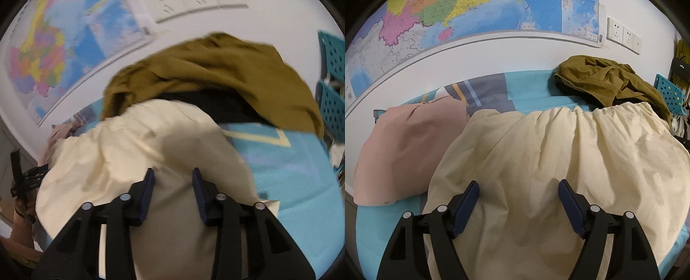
From where the picture was taken, the folded pink garment at x=410, y=146 is about 0.14 meters away.
From where the picture was taken, point x=600, y=191 is about 0.10 meters away.
From where the picture was taken, point x=418, y=64 is about 0.20 meters away.
From where the picture was taken, the olive-green garment at x=604, y=82 is about 0.21 meters away.
From where the picture was taken, point x=541, y=235 is about 0.09 meters away.
From where the picture was taken, the blue bed cover at x=530, y=90 is about 0.31 meters away.
From the camera's viewpoint, the closer of point x=592, y=45 and point x=567, y=166 is point x=567, y=166.
